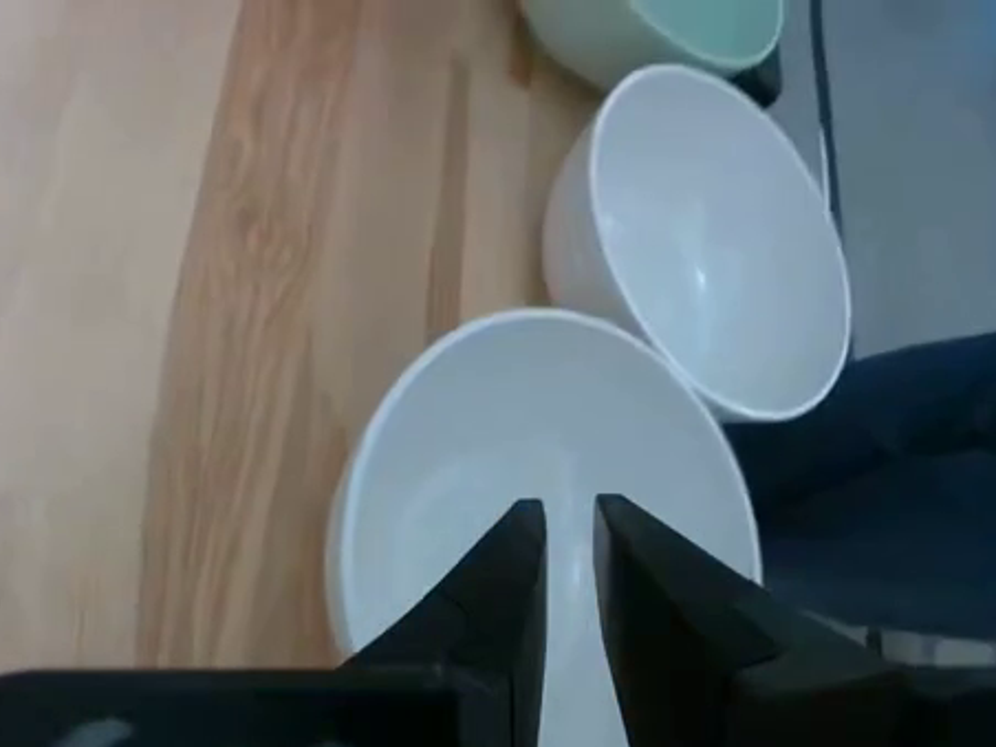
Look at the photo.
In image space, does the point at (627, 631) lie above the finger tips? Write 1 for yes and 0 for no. 0
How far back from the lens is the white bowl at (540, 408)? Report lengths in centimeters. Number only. 26.1
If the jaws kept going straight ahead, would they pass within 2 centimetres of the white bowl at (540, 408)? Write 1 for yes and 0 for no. 0
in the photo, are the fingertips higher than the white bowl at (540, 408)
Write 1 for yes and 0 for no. 0
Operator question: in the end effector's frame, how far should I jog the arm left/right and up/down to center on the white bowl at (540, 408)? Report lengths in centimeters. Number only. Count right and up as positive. [0.4, -3.6]
